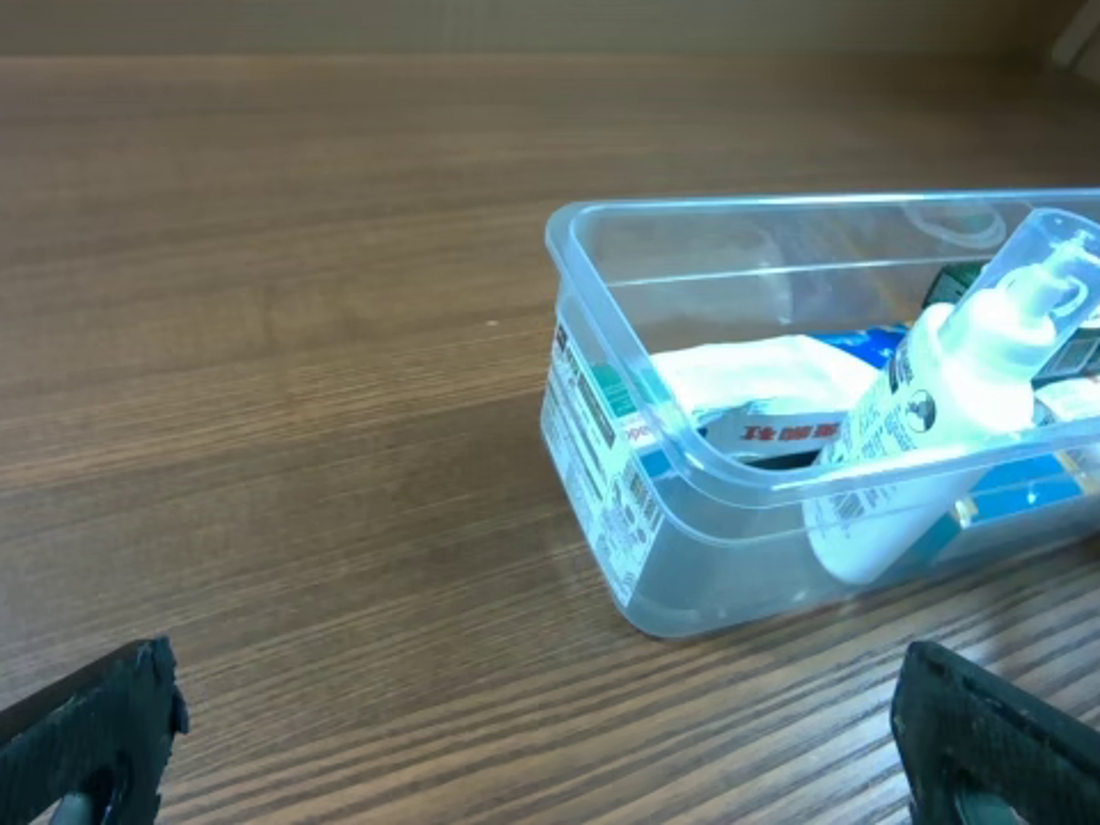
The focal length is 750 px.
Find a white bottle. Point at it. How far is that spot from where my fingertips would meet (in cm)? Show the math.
Where the fingertips would meet: pixel (533, 677), depth ~ 9.5 cm
White bottle: pixel (947, 399), depth ~ 22.5 cm
Ahead = object depth - fingertip depth = 22.5 - 9.5 = 13.0 cm
Right of the fingertips ~ 12.4 cm
Down from the fingertips ~ -3.8 cm
Total distance = sqrt(ahead**2 + right**2 + down**2) = sqrt(13.0**2 + 12.4**2 + (-3.8)**2) = 18.4 cm
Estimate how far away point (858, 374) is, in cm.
31.9
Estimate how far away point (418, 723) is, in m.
0.223
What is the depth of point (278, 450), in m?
0.288
